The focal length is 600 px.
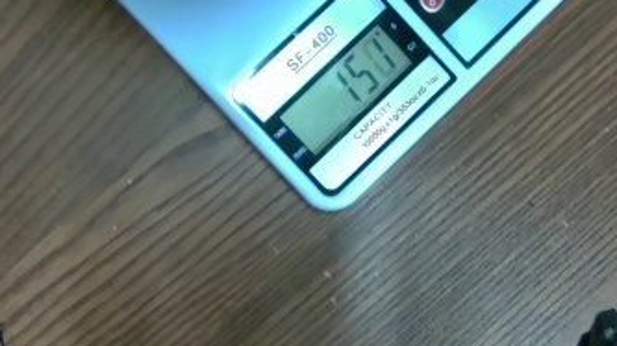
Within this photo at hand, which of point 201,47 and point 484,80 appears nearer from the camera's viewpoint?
point 201,47

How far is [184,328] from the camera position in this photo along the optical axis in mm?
239

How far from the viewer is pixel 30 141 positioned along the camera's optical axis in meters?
0.241

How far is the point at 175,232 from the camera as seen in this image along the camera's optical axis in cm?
24.1

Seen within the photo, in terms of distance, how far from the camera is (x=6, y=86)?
9.52 inches

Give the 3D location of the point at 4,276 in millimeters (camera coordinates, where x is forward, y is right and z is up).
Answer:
(238, -121, -41)

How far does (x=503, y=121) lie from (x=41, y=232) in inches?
7.54

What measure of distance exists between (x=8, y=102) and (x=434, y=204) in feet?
0.583

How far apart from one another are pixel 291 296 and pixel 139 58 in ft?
0.376

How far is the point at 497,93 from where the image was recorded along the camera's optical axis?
24.7 cm

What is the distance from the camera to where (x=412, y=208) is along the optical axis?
0.244 metres

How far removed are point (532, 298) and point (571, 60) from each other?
0.325 ft

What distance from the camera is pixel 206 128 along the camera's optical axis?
9.56 inches

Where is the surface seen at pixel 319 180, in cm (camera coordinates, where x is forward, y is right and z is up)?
(22.7, 0.4, -0.3)

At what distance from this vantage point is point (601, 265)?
0.803 ft

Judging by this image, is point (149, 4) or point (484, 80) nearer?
point (149, 4)

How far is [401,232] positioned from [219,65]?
0.097m

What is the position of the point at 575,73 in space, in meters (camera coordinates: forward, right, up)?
(0.248, 0.110, 0.041)

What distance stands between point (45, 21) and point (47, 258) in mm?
97

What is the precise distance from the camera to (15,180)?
24.0 centimetres
